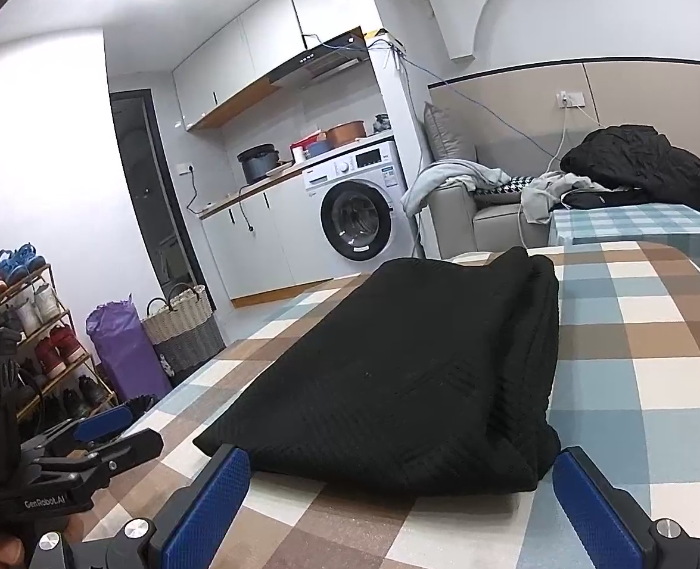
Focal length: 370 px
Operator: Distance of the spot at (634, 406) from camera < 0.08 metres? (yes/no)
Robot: no
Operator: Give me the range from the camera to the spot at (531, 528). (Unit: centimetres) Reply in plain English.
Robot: Seen from the camera, the spot at (531, 528) lies at a depth of 12.7 centimetres.
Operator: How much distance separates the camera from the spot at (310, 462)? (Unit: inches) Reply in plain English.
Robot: The spot at (310, 462) sits 7.7 inches from the camera.
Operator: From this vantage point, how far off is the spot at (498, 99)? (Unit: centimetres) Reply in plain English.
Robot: In camera coordinates, the spot at (498, 99) has a depth of 216.4 centimetres.
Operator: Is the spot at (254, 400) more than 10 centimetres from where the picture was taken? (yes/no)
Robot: yes
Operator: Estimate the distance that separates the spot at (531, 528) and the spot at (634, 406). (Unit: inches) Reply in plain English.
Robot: Between the spot at (531, 528) and the spot at (634, 406), the distance is 4.5 inches.
